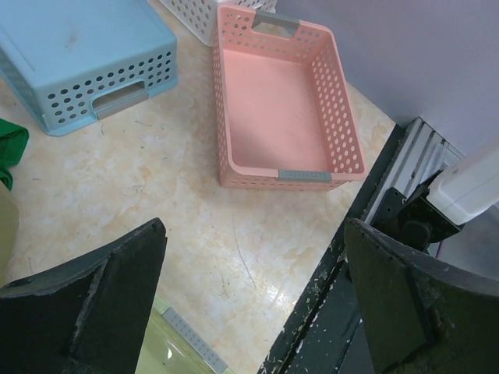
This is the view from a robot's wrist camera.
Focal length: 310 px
[request] How far should you strafe to line up with the blue basket at column 80, row 60, in inches? Round it. Leave out the unit. Count left as positive.
[reply] 8
[request] find the forward offset of the blue basket at column 80, row 60 from the fingertips along the gripper's axis
[inches] Round it. Leave out the unit.
[reply] 10
[request] Is 38 inches more than the distance from the fingertips to the pink basket at column 288, row 136?
[reply] Yep
